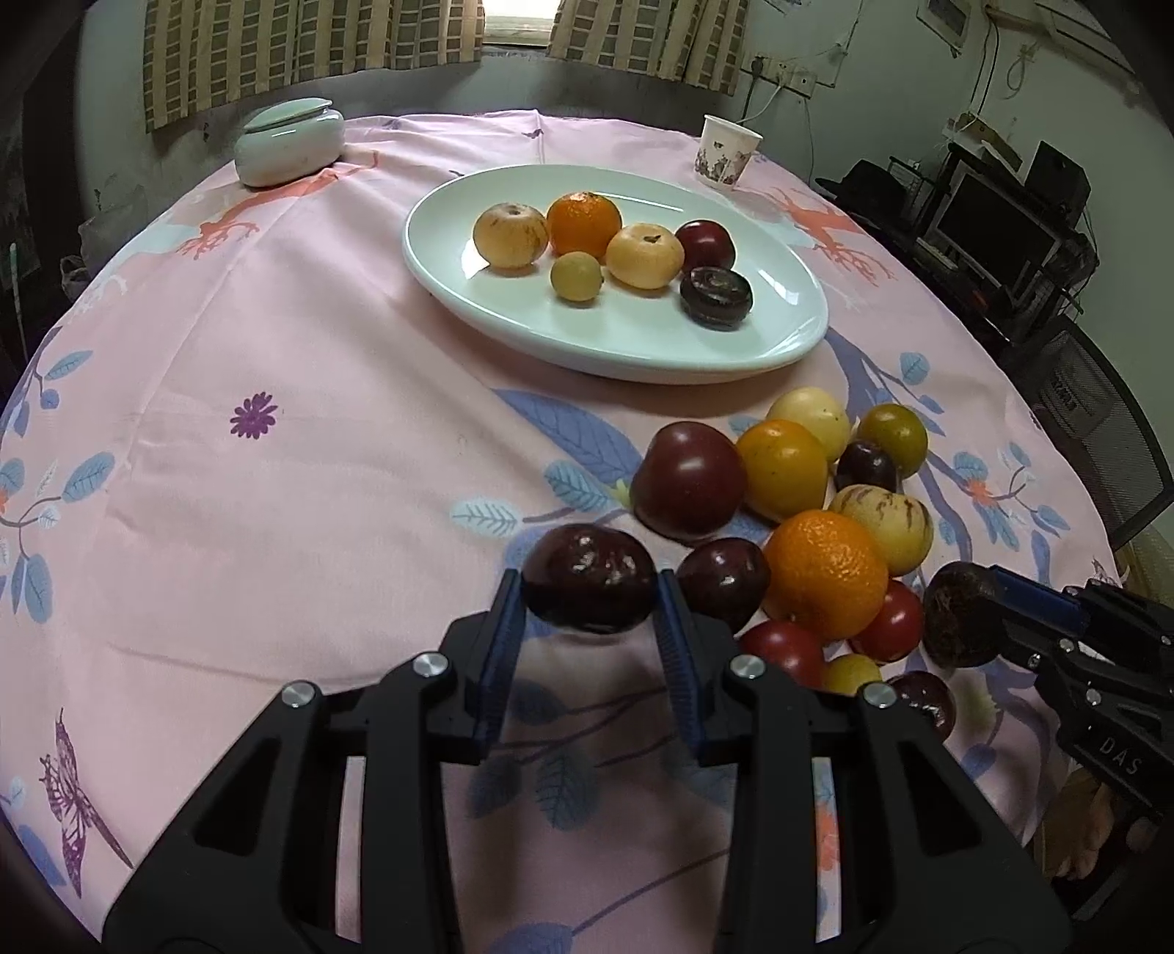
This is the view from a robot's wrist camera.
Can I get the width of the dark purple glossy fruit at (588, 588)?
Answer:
roughly 3.4 cm
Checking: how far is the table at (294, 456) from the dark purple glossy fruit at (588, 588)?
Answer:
roughly 12.8 cm
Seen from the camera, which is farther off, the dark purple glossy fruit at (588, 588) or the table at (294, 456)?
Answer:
the table
